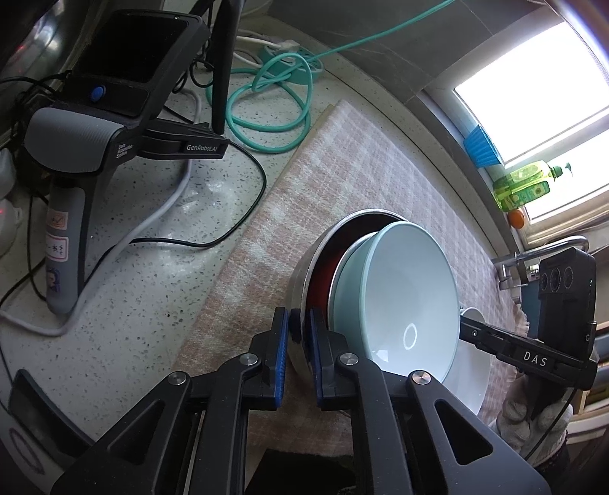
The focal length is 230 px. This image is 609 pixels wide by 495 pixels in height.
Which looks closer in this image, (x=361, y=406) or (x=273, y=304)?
(x=361, y=406)

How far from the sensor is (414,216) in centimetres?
29.6

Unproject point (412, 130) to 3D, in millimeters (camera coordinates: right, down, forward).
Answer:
(244, -267, 417)

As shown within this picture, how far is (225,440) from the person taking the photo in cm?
4.2

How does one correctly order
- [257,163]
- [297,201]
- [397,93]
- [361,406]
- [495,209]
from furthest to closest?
[495,209] → [397,93] → [257,163] → [297,201] → [361,406]

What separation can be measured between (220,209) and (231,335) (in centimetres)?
11.5

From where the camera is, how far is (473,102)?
38.8cm

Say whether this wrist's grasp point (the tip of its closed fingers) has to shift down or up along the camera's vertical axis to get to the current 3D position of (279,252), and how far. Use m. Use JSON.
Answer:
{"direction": "up", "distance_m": 0.035}

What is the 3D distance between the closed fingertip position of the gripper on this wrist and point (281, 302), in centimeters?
5.2

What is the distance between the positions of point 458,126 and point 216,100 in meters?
0.588

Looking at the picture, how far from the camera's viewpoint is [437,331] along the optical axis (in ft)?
0.478

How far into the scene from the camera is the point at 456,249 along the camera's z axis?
34.4cm

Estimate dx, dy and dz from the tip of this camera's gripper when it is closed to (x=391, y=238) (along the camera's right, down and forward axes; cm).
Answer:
(5.6, -4.3, 0.5)

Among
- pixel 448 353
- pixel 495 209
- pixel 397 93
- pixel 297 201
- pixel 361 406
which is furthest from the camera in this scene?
pixel 495 209

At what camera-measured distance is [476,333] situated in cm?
14.6

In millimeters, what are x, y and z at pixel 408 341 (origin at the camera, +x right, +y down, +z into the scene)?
(77, 62, 144)

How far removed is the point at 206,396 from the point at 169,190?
18.5 cm

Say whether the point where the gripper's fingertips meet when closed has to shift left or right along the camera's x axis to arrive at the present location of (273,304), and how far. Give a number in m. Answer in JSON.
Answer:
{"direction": "left", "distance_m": 0.021}

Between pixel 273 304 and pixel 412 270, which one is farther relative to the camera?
pixel 273 304

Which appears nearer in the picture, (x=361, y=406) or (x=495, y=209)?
(x=361, y=406)

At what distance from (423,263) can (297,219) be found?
0.112 metres

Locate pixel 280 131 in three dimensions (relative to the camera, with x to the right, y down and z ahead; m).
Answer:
(-0.025, -0.152, 0.265)

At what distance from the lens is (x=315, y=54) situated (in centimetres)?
34.5

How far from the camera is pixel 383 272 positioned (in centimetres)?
14.2

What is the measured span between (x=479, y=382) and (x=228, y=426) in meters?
0.377

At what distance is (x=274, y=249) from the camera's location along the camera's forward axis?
0.616ft

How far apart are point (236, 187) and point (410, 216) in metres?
0.226
